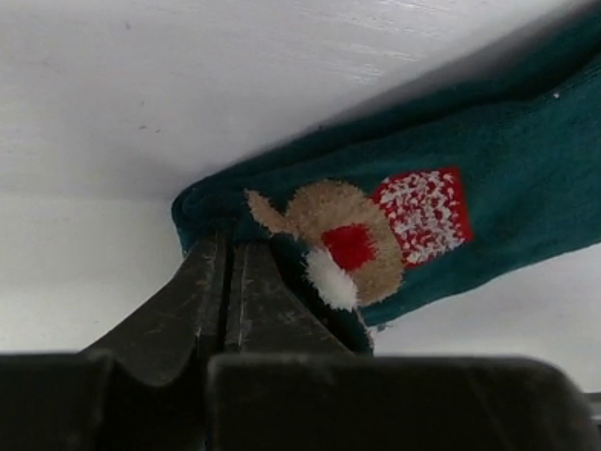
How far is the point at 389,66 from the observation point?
0.135m

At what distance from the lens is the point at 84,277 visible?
6.52 inches

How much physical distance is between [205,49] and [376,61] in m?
0.039

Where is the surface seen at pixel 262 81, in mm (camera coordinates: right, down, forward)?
(-8, -32, 129)

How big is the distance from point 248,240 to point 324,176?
26mm

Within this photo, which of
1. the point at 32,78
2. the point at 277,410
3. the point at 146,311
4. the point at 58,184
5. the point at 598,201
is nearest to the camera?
the point at 277,410

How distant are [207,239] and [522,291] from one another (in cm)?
14.4

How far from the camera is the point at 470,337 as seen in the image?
0.252m

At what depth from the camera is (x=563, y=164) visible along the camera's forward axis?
0.538 ft

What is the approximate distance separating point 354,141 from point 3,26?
0.272 ft

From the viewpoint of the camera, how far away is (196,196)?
0.478 feet

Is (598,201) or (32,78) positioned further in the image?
(598,201)

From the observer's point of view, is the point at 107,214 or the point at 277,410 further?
the point at 107,214

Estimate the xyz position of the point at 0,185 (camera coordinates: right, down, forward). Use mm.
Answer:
(-70, -9, 134)

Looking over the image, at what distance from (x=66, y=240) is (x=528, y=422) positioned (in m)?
0.140

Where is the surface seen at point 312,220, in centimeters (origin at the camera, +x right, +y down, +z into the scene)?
(0.3, -0.1, 15.2)

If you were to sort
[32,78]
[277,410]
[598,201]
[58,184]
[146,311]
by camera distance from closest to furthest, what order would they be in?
[277,410], [146,311], [32,78], [58,184], [598,201]

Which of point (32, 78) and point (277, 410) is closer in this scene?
point (277, 410)

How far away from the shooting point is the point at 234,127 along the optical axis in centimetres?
13.7

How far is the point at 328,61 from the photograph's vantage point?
13.0cm

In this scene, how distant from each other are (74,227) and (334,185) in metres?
0.067

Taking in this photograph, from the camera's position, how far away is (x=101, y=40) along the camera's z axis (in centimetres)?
11.2

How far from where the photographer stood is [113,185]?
142 millimetres
